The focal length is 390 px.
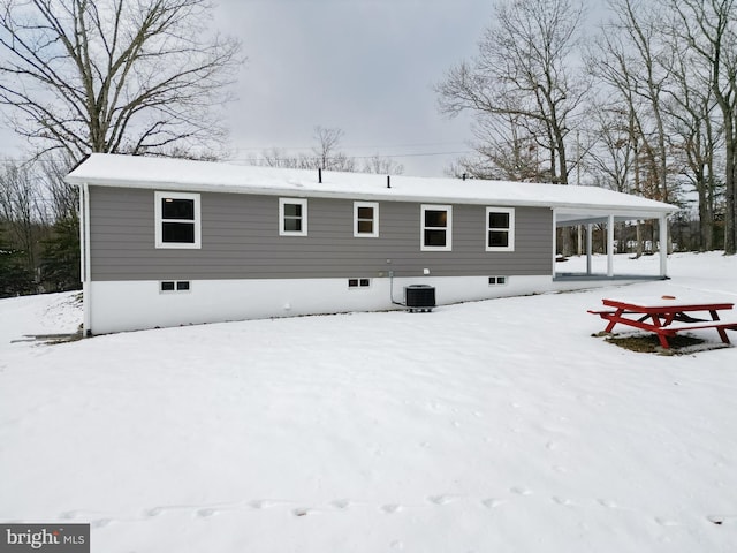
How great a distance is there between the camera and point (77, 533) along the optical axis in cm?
230

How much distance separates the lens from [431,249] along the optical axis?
11031 mm

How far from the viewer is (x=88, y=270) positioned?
27.1 ft

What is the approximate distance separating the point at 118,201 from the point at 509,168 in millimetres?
21037

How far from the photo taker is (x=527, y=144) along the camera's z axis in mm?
24328

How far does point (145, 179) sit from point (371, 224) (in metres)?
5.36

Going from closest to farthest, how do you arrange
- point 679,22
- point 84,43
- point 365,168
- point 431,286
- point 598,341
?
point 598,341
point 431,286
point 84,43
point 679,22
point 365,168

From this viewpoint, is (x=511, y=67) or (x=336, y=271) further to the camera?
(x=511, y=67)

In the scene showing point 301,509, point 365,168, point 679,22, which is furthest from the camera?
point 365,168

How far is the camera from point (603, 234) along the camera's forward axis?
1496 inches

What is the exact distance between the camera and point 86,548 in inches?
86.2

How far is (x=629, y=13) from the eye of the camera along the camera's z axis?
22.4 m

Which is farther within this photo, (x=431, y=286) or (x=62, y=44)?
(x=62, y=44)

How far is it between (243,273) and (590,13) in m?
24.8

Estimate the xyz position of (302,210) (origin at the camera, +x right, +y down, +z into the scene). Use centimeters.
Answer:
(-168, -168, 1000)

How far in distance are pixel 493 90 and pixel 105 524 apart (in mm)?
25851

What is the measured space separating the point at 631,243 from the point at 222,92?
131 feet

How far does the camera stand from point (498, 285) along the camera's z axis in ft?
38.6

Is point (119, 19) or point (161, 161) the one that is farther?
point (119, 19)

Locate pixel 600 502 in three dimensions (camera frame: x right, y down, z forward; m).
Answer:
(1.52, 1.48, 2.57)

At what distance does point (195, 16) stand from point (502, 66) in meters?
16.5

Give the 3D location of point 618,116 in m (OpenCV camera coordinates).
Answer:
(15.74, -10.02, 24.77)

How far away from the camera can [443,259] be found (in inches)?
438
